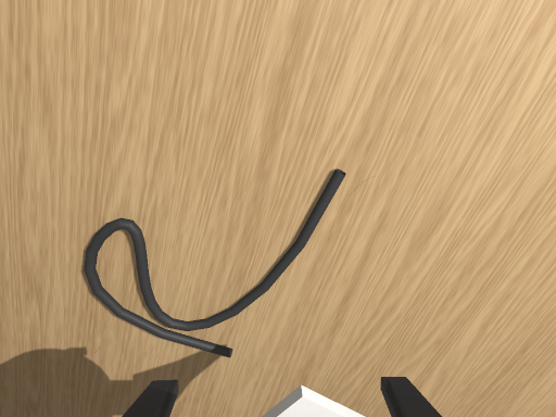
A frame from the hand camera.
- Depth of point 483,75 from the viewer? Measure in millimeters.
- About 170mm.
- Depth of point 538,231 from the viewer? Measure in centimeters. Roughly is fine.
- About 21cm.
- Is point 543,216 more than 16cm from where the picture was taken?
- Yes.
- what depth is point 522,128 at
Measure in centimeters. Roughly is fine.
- About 18cm.
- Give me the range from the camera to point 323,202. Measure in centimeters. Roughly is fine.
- About 19cm.
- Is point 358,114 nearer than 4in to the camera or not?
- No.
